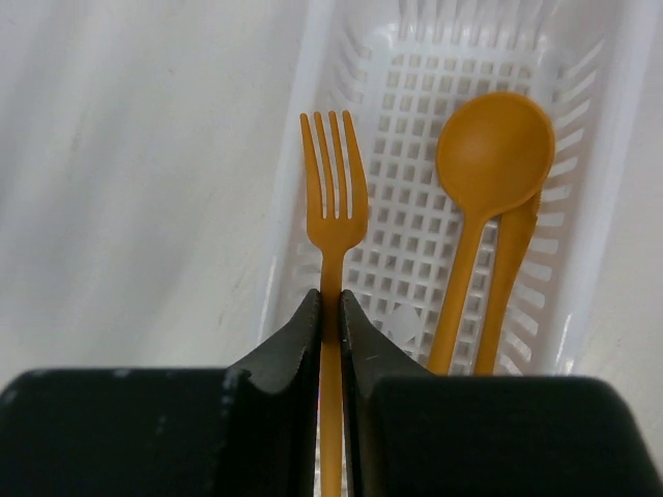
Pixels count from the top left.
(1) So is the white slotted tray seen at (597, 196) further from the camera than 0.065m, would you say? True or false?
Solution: true
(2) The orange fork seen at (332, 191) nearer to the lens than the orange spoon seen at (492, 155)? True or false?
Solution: true
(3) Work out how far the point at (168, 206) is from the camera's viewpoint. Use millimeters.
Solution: 205mm
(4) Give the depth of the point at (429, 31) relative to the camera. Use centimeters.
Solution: 17.1cm
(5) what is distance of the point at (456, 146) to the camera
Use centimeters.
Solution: 16.4cm
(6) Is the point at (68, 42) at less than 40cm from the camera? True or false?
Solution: true
